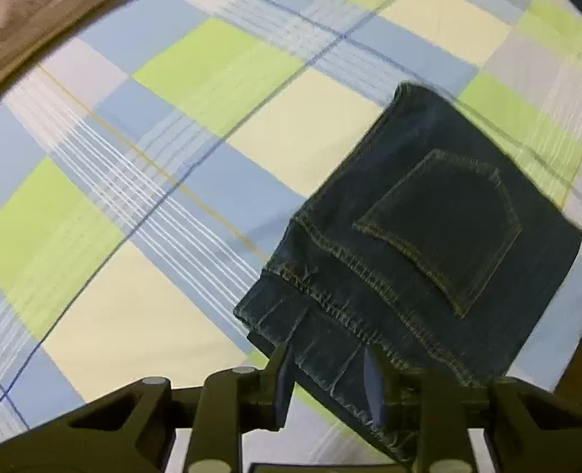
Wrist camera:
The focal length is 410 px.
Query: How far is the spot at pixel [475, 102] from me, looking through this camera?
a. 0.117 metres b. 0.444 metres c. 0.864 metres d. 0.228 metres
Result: b. 0.444 metres
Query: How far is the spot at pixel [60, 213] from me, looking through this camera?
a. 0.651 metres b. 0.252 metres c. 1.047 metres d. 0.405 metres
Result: d. 0.405 metres
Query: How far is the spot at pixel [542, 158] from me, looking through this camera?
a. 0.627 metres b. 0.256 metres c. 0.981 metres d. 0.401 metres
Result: d. 0.401 metres
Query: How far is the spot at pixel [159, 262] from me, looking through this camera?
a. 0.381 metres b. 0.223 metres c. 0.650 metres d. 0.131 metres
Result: a. 0.381 metres
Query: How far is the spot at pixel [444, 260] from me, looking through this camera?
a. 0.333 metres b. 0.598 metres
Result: a. 0.333 metres
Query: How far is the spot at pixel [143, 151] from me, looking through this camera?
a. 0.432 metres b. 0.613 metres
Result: a. 0.432 metres
